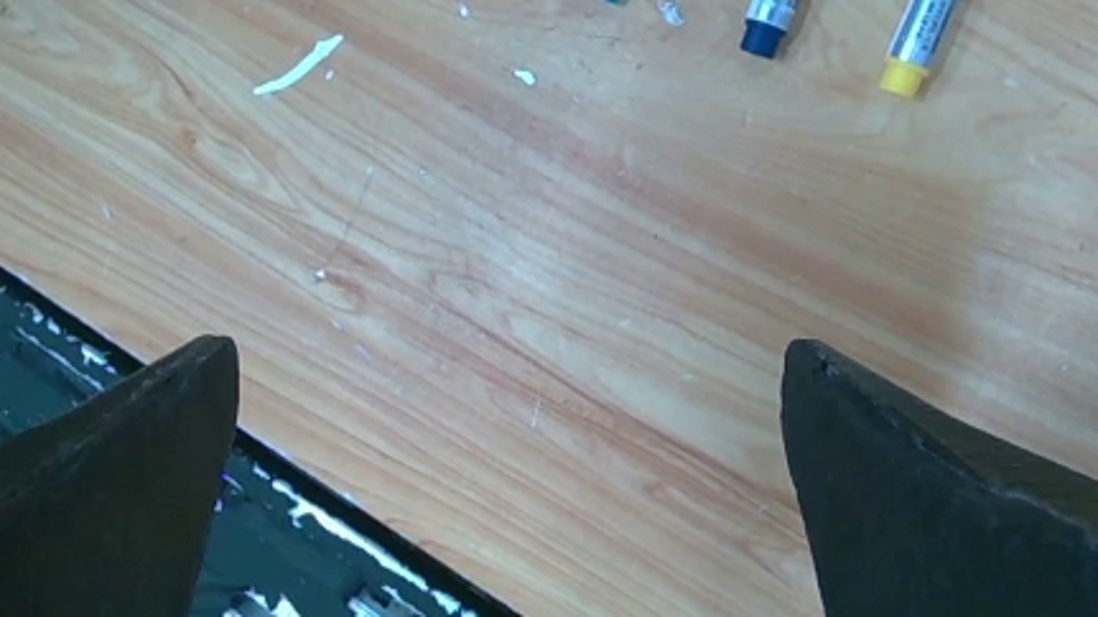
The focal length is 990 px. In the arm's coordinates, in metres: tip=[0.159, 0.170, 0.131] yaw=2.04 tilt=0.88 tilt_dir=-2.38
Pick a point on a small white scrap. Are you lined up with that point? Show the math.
Small white scrap: pixel (322, 54)
Where the gripper would land if it went straight down: (641, 284)
Offset right in the picture ≈ -0.096 m
Offset up in the picture ≈ 0.065 m
Picture right, in the arm's axes = (cos(yaw), sin(yaw)) = (cos(2.04), sin(2.04)) = (-0.452, 0.892)
Picture up, in the arm's axes = (-sin(yaw), cos(yaw)) = (-0.892, -0.452)
Move = offset right × picture right + offset up × picture up = -0.096 × (-0.452, 0.892) + 0.065 × (-0.892, -0.452) = (-0.015, -0.115) m
Goal = tip + move = (0.159, 0.170) + (-0.015, -0.115) = (0.144, 0.055) m
Distance to move = √((-0.015)² + (-0.115)²) = 0.116 m
Lined up (within 0.02 m)? 0.116 ≥ 0.02, so no
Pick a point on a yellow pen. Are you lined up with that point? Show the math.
Yellow pen: pixel (905, 67)
Where the gripper would land if it went straight down: (641, 284)
Offset right in the picture ≈ 0.065 m
Offset up in the picture ≈ 0.055 m
Picture right, in the arm's axes = (cos(yaw), sin(yaw)) = (cos(2.04), sin(2.04)) = (-0.452, 0.892)
Picture up, in the arm's axes = (-sin(yaw), cos(yaw)) = (-0.892, -0.452)
Move = offset right × picture right + offset up × picture up = 0.065 × (-0.452, 0.892) + 0.055 × (-0.892, -0.452) = (-0.078, 0.033) m
Goal = tip + move = (0.159, 0.170) + (-0.078, 0.033) = (0.081, 0.203) m
Distance to move = √((-0.078)² + 0.033²) = 0.085 m
Lined up (within 0.02 m)? 0.085 ≥ 0.02, so no
